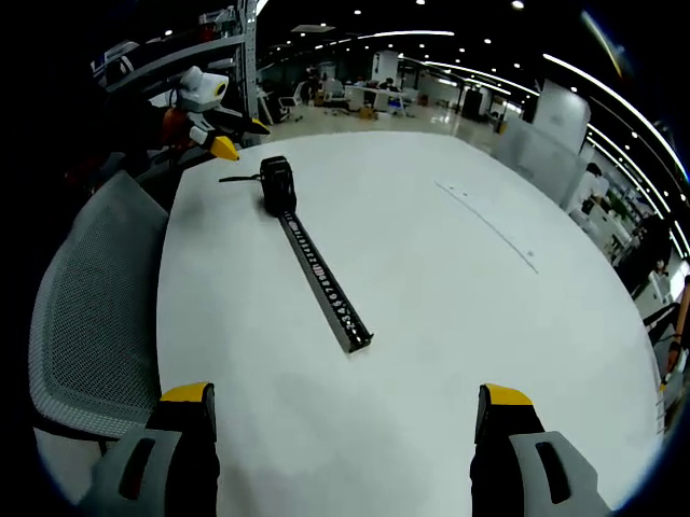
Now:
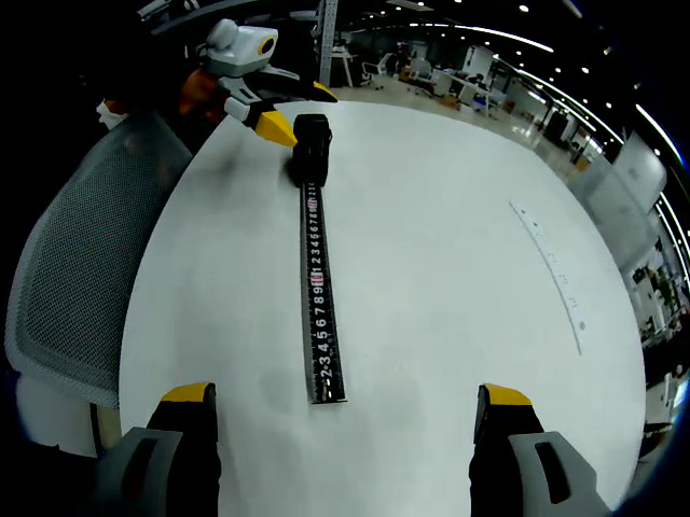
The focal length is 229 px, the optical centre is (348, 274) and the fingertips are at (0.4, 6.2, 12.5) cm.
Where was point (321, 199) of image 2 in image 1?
[298, 220]
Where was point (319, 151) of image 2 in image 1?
[287, 188]
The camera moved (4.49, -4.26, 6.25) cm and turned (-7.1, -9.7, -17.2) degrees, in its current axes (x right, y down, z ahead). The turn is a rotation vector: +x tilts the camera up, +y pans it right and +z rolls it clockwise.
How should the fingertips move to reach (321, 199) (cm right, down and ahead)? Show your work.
In image 1: (298, 220)
Lens distortion: small
Corrected for the turn = (298, 220) rotated by (7.1, 9.7, 17.2) degrees = (359, 183)
Disparity in x = 359 - 321 = 38 px
Pixels from centre = 359 - 348 = 11 px
Depth = (focal length × move right - pixels from centre × move ahead) / disparity = (229 × 4.49 - 11 × 6.25) / 38 = (1028.21 - 68.75) / 38 = 959.46 / 38 = 25.2 cm
Right of the camera ≈ -3.1 cm
Down from the camera ≈ -8.7 cm
Offset = (right, down, depth) - fingertips = (-3.1, -8.7, 25.2) - (0.4, 6.2, 12.5) = (-3.5, -14.9, 12.7) cm
If I closed now, would that point be between the fingertips? no
